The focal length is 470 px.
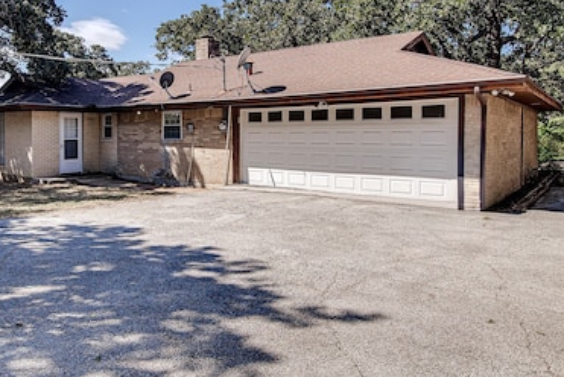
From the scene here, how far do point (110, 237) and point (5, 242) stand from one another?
1.56m

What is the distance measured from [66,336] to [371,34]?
22.3m

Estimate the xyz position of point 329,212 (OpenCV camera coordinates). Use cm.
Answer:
(92, 47, 981)

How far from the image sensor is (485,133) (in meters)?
10.2

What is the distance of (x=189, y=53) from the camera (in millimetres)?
36958

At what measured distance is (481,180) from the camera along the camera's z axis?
1022cm

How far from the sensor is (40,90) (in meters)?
16.5

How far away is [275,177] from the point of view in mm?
13020

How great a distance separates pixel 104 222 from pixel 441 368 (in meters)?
6.67

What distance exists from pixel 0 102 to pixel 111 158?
14.4ft

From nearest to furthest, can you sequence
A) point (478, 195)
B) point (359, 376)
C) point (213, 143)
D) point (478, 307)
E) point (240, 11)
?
1. point (359, 376)
2. point (478, 307)
3. point (478, 195)
4. point (213, 143)
5. point (240, 11)

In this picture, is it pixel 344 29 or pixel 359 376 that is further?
pixel 344 29

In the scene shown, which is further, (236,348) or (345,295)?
(345,295)

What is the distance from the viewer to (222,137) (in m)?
13.8

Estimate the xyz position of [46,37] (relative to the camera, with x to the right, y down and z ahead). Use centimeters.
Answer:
(-820, -526, 1532)

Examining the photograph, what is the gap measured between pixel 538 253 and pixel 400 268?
7.46 feet

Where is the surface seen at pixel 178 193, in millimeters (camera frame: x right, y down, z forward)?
(-2830, 134, 12503)

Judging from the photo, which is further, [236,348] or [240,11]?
[240,11]

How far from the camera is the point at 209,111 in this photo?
546 inches

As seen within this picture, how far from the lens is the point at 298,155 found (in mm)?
12609

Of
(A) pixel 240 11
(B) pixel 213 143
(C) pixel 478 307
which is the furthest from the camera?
(A) pixel 240 11

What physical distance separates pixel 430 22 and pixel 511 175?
1098cm

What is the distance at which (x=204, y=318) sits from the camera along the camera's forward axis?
416 centimetres
